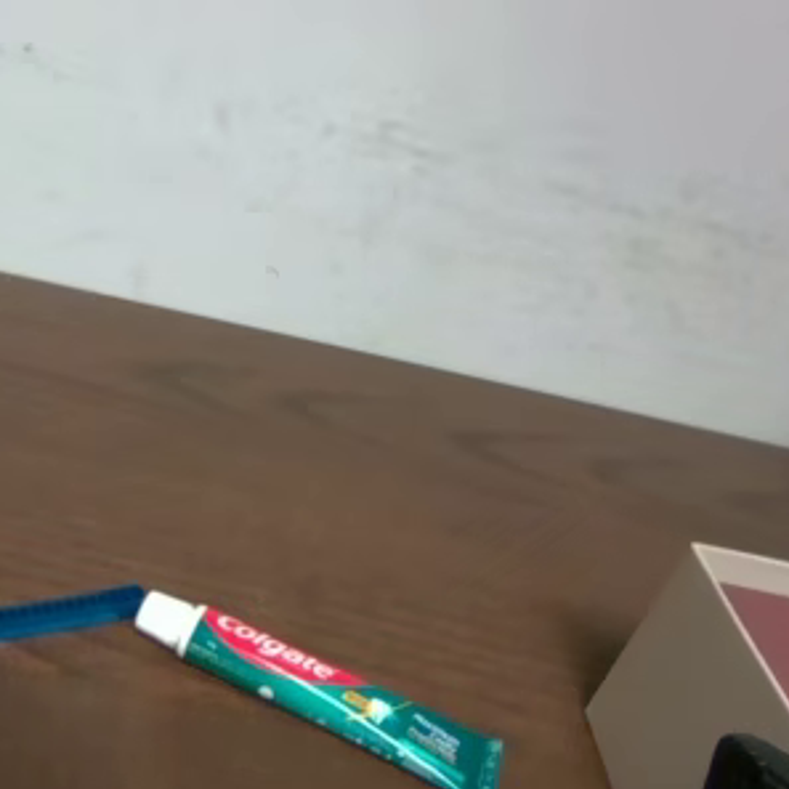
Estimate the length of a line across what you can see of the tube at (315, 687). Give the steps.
Real size ≈ 14.6 cm
Opposite edges: (144, 602), (498, 779)
Size in the image = √((498 − 144)² + (779 − 602)²) = 396 px
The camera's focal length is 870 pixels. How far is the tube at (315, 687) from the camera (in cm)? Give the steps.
Depth = focal length × real size / size in the image = 870 × 14.6 / 396 = 32.1 cm
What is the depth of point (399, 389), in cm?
58.9
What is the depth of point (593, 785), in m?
0.331
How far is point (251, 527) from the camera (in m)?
0.418
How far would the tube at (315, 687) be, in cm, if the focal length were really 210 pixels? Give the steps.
Depth = focal length × real size / size in the image = 210 × 14.6 / 396 = 7.7 cm
